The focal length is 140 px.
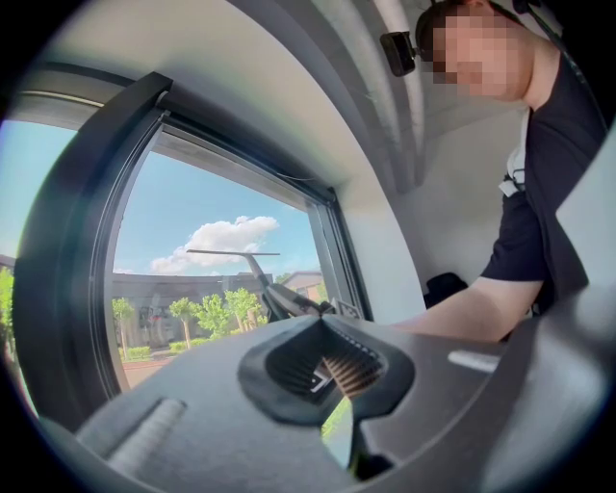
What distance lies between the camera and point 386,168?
40.33 inches

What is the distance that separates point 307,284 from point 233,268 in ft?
1.094

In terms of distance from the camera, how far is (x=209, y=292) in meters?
0.339

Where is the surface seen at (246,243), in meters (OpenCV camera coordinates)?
(-0.224, -0.005, 0.473)

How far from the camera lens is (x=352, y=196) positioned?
737mm

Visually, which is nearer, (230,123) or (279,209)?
(230,123)

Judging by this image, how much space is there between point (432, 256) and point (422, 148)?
3.156ft

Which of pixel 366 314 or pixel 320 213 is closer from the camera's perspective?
pixel 366 314

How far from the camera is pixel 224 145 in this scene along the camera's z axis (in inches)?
12.11

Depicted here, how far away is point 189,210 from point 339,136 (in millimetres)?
581

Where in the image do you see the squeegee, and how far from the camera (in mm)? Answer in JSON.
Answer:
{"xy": [235, 253], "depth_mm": 432}

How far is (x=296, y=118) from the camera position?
0.392 metres

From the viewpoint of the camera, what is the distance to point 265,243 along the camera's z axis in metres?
0.533

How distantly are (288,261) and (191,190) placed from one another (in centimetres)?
43.1

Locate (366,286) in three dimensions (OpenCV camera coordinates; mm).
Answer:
(251, 196, 644)

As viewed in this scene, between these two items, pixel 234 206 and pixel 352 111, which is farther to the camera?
pixel 352 111

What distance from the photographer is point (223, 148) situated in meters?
0.313

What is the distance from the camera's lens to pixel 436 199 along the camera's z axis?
117.8cm
